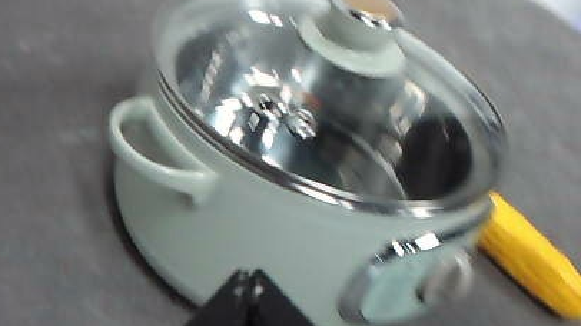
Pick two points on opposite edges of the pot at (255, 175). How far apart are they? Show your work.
Physical span ≈ 21.8 cm
Opposite edges: (117, 105), (488, 197)
Span in pixels = √((488 - 117)² + (197 - 105)²) = 382 px
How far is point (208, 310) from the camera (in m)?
0.11
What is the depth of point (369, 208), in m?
0.33
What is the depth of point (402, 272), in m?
0.36
